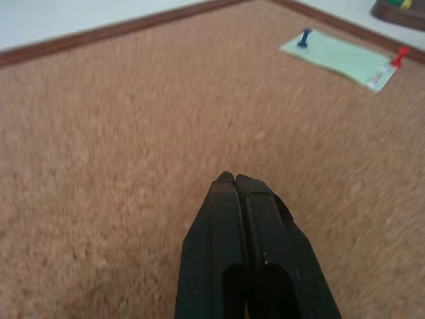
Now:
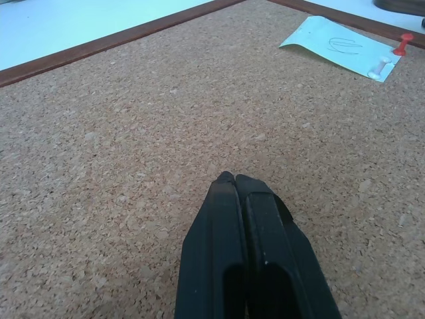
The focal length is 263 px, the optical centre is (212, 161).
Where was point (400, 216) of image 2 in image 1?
[386, 218]
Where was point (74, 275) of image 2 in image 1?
[75, 255]
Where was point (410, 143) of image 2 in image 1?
[399, 151]
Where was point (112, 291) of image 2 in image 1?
[112, 272]
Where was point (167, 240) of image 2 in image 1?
[167, 227]
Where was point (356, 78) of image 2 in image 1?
[354, 85]
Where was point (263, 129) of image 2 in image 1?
[263, 128]
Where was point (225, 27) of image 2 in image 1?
[230, 25]
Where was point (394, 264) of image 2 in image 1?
[377, 261]
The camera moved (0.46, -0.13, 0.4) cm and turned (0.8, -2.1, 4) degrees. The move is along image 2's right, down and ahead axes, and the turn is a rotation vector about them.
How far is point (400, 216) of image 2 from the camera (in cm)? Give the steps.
Same point in image 1: (386, 218)
Lens distortion: small
Without the rotation = (386, 218) rotated by (-0.8, 2.1, -4) degrees = (405, 210)
Parallax in y = 210 − 216 = -6 px, too small to triangulate
Depth by eye ≈ 9.7 cm
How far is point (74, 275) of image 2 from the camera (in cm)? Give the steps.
Same point in image 1: (75, 255)
Lens distortion: small
Without the rotation = (75, 255) rotated by (-0.8, 2.1, -4) degrees = (93, 266)
Parallax in x = 93 − 74 = 19 px
Pixels from centre = 93 − 212 = -119 px
Depth = (focal length × move right − pixels from centre × move ahead) ÷ parallax = (263 × 0.46 − (-119) × 0.4) ÷ 19 = (120.98 − (-47.6)) ÷ 19 = 168.58 ÷ 19 = 8.9 cm
